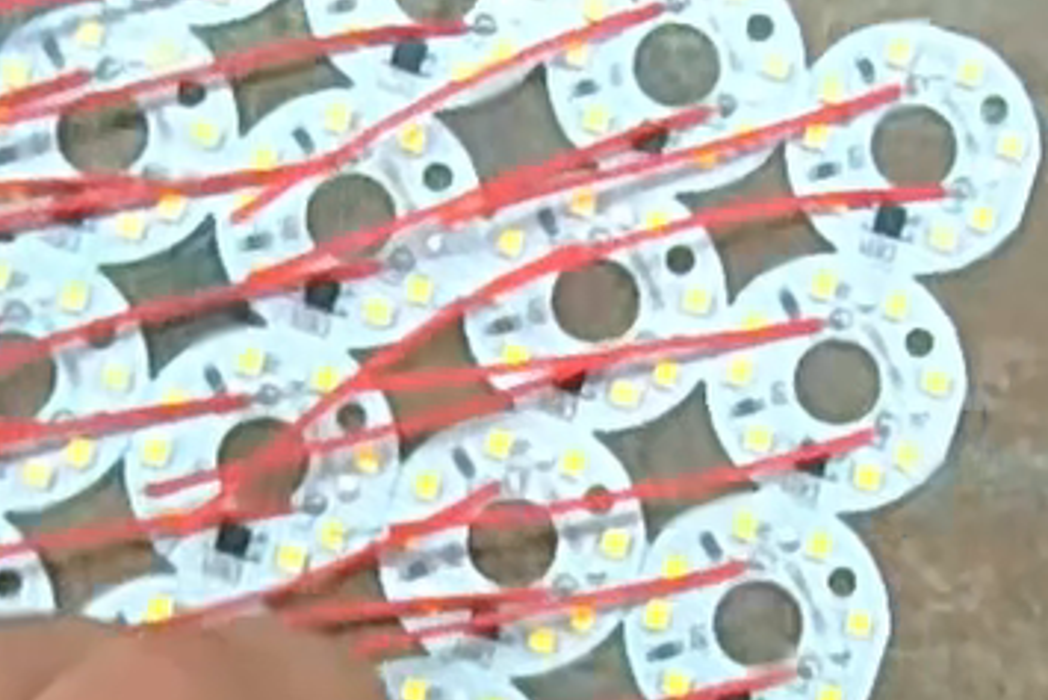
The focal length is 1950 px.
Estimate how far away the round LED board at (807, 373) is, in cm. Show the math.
Opposite edges: (704, 386), (967, 386)
Real span ~ 3.2 cm
Span in the image = 967 - 704 = 263 px
Depth = focal length * real span / span in the image = 1950 * 3.2 / 263 = 23.7 cm
